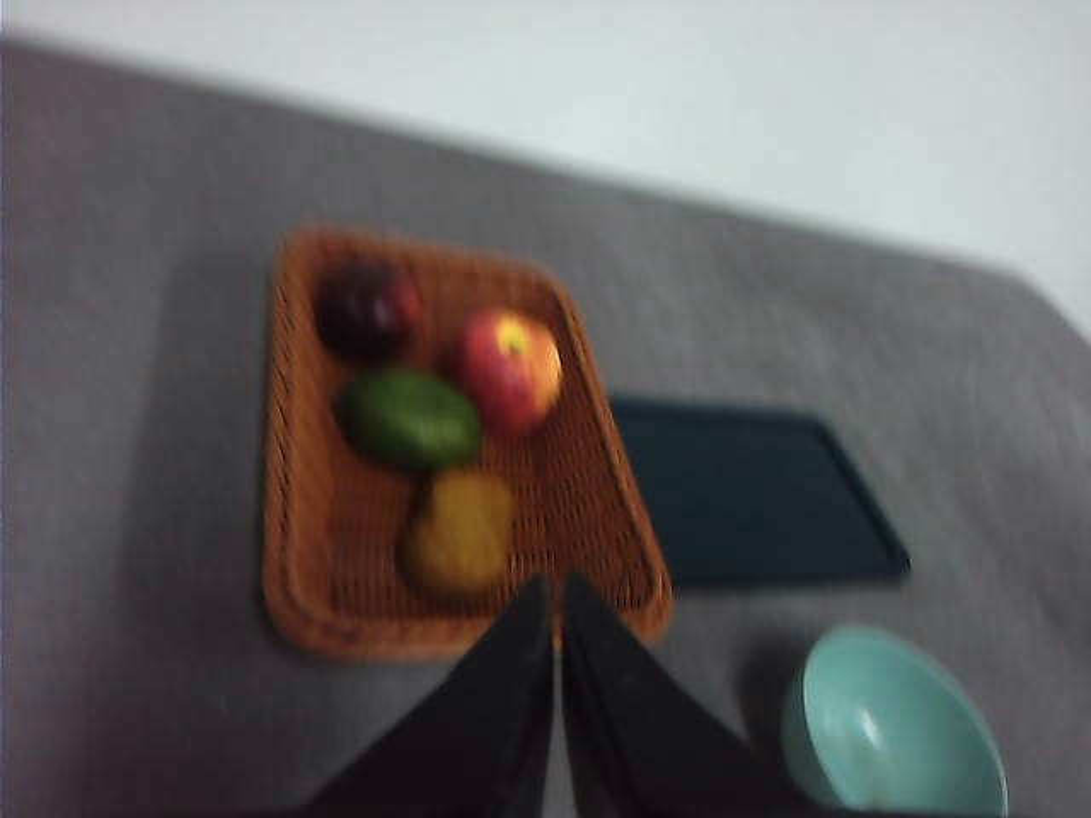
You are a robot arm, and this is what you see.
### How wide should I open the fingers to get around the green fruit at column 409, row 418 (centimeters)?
About 7.8 cm

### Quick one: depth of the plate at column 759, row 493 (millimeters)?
About 573 mm

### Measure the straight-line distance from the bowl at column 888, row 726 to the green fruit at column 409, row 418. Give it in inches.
About 12.9 in

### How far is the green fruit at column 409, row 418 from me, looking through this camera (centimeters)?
About 41.8 cm

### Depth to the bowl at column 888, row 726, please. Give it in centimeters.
About 45.1 cm

